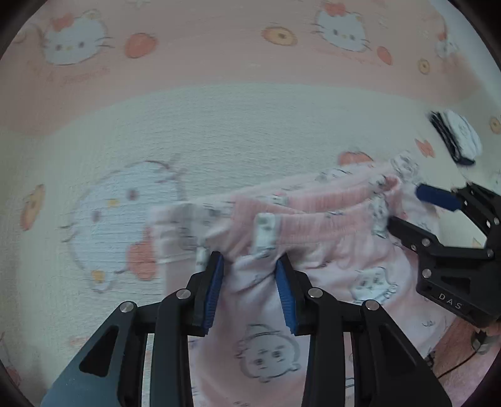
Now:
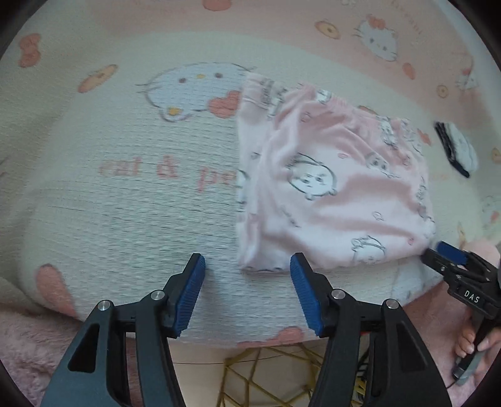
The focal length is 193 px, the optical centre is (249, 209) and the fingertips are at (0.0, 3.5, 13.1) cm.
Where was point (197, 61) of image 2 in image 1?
[108, 171]
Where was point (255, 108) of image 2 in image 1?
[177, 264]
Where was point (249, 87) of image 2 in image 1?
[159, 237]
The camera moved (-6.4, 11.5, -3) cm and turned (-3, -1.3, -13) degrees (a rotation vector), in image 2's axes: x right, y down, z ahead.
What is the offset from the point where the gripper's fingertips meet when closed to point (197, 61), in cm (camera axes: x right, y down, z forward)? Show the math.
In image 1: (108, 171)
Lens distortion: too large to triangulate
Estimated depth: about 18.9 cm
Right of the camera: about -6.7 cm
Down from the camera: about -19.2 cm
Offset = (right, down, depth) - fingertips = (-6.7, -19.2, 18.9) - (0.0, 3.5, 13.1) = (-6.7, -22.7, 5.8) cm
Between the fingers? no
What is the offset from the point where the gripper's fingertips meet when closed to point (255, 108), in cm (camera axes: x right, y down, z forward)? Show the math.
In image 1: (177, 264)
Lens distortion: too large to triangulate
Estimated depth: about 15.6 cm
Right of the camera: about 0.6 cm
Down from the camera: about -9.0 cm
Offset = (right, down, depth) - fingertips = (0.6, -9.0, 15.6) - (0.0, 3.5, 13.1) = (0.6, -12.5, 2.5) cm
Between the fingers? no
